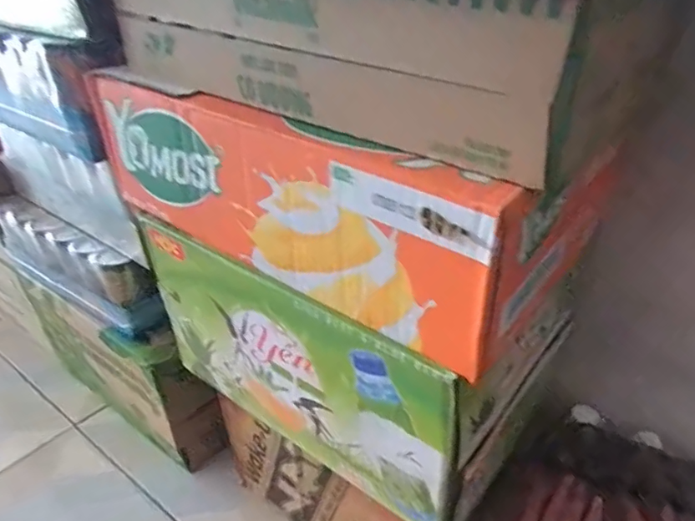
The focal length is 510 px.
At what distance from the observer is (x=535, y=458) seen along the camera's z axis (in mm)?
480

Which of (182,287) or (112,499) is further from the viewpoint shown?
(112,499)

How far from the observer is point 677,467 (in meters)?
0.457

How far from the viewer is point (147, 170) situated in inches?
19.19

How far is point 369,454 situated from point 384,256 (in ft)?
0.675

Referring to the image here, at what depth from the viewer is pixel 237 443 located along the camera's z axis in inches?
27.90

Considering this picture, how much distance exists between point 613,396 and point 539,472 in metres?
0.146

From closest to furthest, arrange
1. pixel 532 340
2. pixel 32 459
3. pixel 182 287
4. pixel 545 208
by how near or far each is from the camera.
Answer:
pixel 545 208 → pixel 532 340 → pixel 182 287 → pixel 32 459

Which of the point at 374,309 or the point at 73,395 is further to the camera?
the point at 73,395

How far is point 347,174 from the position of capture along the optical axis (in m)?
0.324

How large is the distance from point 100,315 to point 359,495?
41.9 centimetres

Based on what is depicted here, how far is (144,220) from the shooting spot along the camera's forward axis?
53.6 cm

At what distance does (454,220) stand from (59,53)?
1.441ft

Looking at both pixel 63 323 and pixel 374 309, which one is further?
pixel 63 323

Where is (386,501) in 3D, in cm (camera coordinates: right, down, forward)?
(3.6, 21.6, 45.2)

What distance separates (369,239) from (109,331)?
1.738ft

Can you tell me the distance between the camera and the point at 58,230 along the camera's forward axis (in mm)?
747

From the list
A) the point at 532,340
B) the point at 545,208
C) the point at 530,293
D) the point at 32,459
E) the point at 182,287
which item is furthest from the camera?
the point at 32,459

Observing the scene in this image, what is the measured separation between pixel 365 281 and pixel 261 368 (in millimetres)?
191

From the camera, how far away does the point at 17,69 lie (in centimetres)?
60.1

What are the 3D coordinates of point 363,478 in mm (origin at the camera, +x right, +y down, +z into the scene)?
(16, 200, 465)

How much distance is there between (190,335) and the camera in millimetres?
578

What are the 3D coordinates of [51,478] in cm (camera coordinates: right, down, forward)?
(-42.1, 31.3, 78.3)
